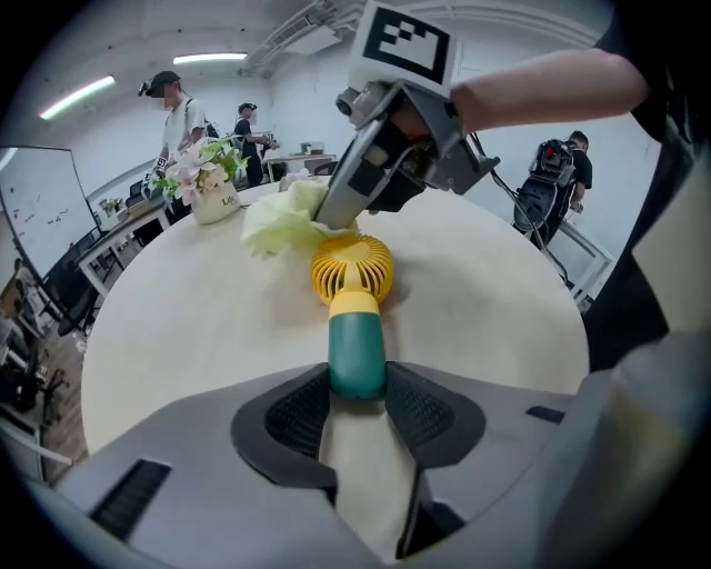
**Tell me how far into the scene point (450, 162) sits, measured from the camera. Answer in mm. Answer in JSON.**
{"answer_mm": 108}

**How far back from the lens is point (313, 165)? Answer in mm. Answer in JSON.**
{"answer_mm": 3023}

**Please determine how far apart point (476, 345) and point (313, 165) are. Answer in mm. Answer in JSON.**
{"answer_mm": 3946}

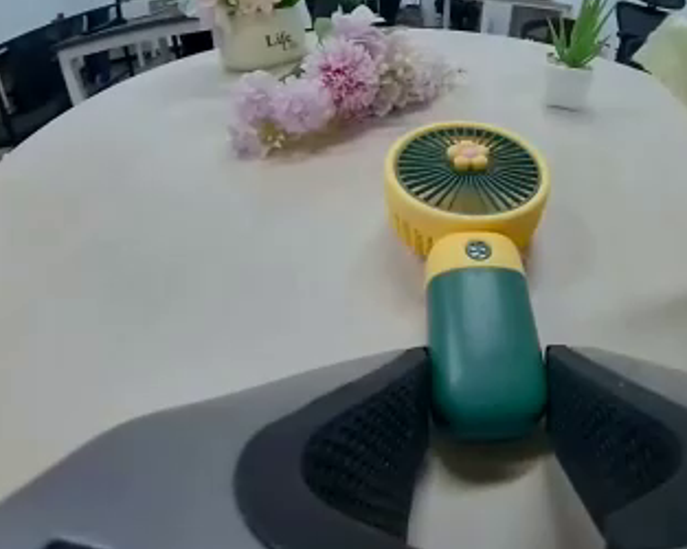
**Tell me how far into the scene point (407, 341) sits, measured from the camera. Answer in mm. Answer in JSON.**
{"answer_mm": 134}

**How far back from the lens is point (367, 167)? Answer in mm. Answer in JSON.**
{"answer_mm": 221}

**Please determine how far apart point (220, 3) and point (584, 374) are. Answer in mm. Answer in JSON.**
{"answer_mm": 508}

